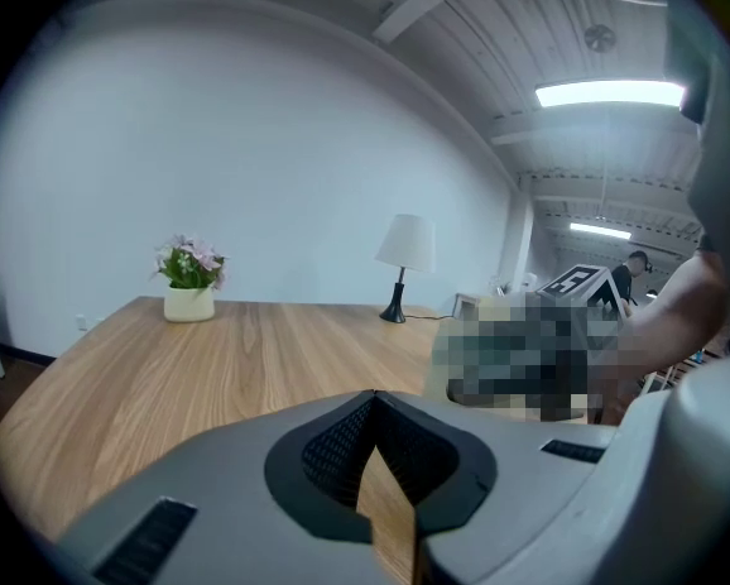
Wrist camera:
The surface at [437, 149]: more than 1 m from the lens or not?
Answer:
Yes
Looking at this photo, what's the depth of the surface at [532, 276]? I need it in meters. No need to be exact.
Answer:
2.65
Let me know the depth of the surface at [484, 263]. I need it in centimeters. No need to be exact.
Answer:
226
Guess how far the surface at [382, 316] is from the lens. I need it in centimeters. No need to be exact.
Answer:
68
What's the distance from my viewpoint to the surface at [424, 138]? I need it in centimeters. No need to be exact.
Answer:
131
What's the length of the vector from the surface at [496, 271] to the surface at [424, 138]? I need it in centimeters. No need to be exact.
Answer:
219
